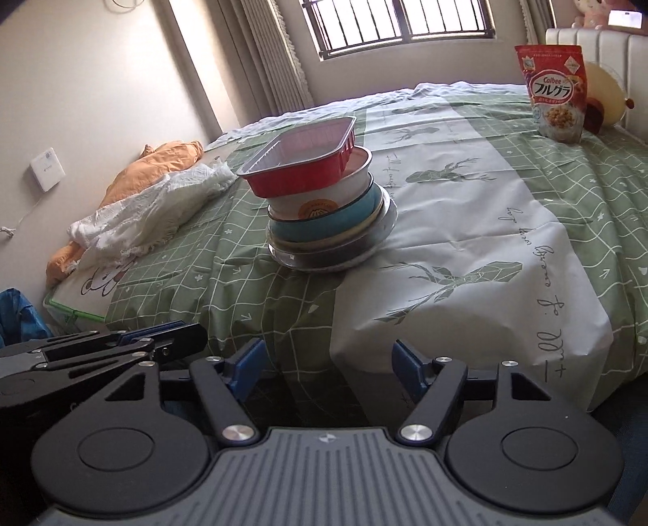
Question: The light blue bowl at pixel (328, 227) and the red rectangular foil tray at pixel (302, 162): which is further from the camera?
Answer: the light blue bowl

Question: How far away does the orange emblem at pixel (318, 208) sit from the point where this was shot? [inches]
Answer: 12.7 in

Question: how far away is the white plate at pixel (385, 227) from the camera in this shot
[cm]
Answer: 36.3 cm

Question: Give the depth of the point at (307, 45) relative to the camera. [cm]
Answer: 190.6 cm

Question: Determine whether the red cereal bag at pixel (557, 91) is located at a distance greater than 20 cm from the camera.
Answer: yes

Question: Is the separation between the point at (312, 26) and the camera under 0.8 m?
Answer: no

